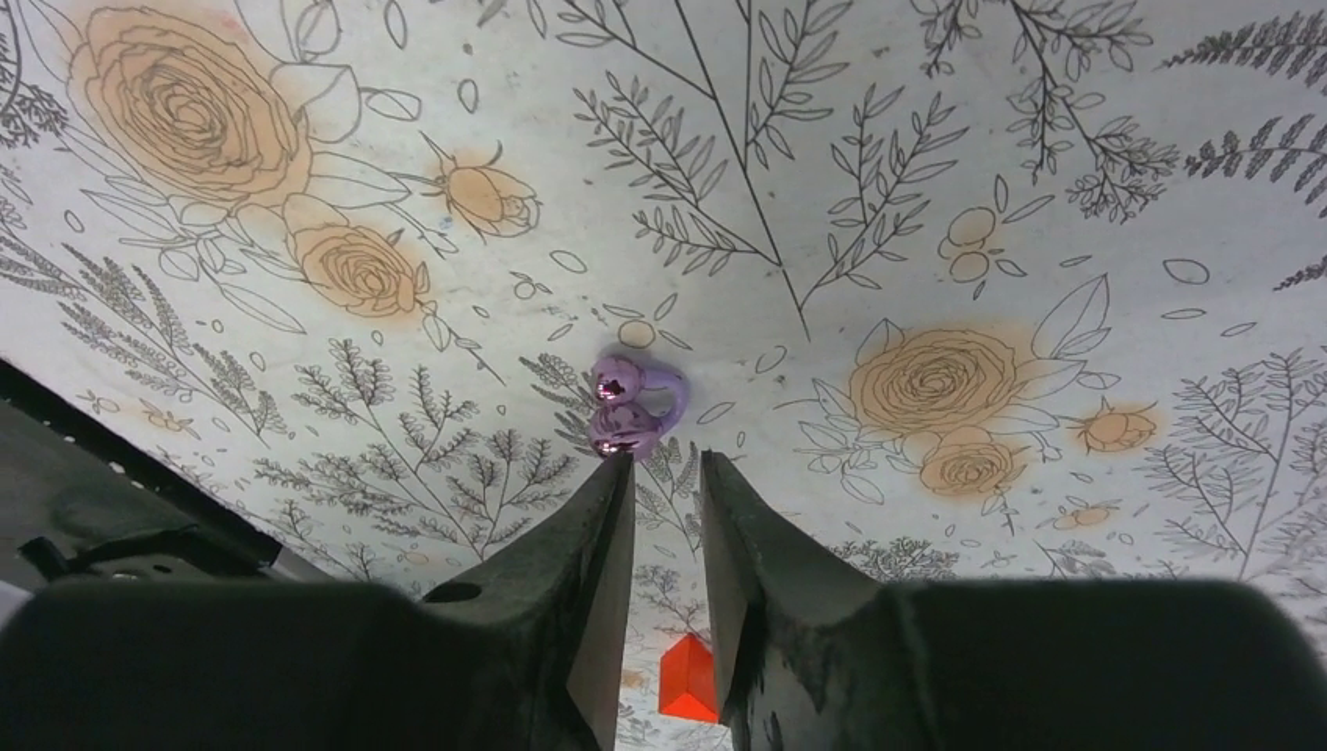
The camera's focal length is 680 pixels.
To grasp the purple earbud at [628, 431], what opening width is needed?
Just about 2.3 centimetres.

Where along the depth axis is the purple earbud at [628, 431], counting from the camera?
Looks like 18.0 centimetres.

